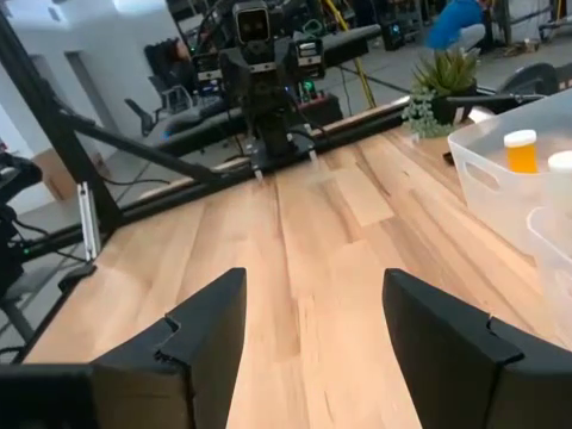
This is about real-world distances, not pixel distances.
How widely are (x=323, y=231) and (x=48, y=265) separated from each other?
0.547 meters

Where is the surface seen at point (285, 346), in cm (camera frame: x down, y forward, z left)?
(11.0, 32.2, 0.1)

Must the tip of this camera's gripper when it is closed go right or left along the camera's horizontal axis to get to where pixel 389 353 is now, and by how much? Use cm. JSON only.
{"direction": "right", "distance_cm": 6.5}

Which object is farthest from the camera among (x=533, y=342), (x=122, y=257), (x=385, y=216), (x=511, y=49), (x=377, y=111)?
(x=511, y=49)

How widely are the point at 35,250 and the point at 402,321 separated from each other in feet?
2.843

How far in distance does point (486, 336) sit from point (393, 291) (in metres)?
0.032

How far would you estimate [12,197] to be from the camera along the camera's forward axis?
82.1 cm

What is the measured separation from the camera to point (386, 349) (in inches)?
11.17

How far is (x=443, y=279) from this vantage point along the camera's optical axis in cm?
32.8

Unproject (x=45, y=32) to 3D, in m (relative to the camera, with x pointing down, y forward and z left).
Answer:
(-2.087, 4.399, 2.759)

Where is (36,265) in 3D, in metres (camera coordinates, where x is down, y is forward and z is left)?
(0.098, 0.737, 0.482)

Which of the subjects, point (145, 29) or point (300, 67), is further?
point (145, 29)

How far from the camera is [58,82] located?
4.501 m

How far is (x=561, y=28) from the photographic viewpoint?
384.3cm

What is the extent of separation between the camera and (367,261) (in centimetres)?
38.6

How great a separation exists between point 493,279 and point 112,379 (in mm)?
329

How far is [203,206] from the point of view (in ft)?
2.290

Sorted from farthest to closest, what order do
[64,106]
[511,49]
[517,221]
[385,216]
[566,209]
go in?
[511,49] > [64,106] > [385,216] > [517,221] > [566,209]

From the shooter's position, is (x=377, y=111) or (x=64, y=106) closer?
(x=64, y=106)

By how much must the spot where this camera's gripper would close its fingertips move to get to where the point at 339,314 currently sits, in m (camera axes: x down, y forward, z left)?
(0.067, 0.225, -0.036)

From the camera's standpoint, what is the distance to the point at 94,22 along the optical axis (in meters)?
4.499

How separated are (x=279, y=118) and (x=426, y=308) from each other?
25.57 inches

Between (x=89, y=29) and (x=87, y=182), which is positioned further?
(x=89, y=29)

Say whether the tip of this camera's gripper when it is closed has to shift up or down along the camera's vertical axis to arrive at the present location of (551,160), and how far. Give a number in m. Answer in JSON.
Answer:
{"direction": "up", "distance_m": 0.063}

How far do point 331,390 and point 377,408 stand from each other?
3.5cm

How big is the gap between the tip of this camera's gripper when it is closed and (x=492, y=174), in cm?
26.7

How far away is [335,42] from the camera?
1095mm
